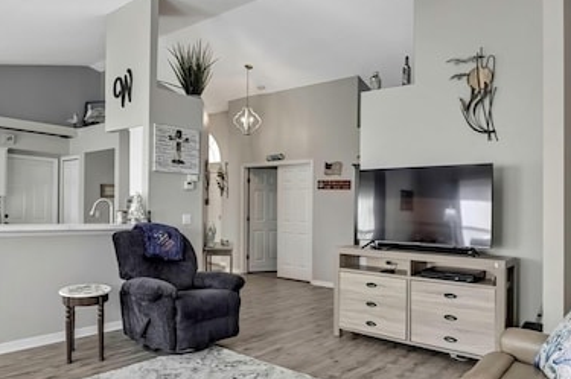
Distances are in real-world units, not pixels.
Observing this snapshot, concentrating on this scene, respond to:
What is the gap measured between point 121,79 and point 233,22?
72.2 inches

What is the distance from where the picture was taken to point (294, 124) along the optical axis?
7.87 metres

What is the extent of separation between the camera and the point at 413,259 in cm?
391

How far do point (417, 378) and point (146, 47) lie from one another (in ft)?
13.1

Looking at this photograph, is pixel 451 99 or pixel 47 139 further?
pixel 47 139

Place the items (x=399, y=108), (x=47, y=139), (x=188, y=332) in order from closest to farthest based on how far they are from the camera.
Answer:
(x=188, y=332)
(x=399, y=108)
(x=47, y=139)

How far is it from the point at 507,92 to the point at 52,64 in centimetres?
682

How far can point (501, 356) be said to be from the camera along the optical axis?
7.74ft

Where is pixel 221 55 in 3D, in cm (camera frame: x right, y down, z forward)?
(-99, -204, 713)

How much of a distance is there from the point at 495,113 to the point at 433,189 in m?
0.80

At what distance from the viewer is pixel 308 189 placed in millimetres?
7777

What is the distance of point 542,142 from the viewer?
140 inches

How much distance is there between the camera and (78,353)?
362 centimetres

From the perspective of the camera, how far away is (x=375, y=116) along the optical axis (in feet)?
15.2

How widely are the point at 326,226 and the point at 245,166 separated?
6.82 ft

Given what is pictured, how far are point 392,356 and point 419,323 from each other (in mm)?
358

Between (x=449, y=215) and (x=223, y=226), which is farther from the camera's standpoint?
(x=223, y=226)

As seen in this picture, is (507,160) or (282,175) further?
(282,175)

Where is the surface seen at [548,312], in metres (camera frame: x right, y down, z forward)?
(1.84, 0.87, 3.27)

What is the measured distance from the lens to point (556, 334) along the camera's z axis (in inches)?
85.1

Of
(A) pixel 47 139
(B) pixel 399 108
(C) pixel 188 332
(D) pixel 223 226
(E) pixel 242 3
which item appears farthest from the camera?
(D) pixel 223 226

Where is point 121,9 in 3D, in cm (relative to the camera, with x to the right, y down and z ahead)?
(-182, -197, 512)

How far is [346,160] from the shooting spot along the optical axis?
722 centimetres
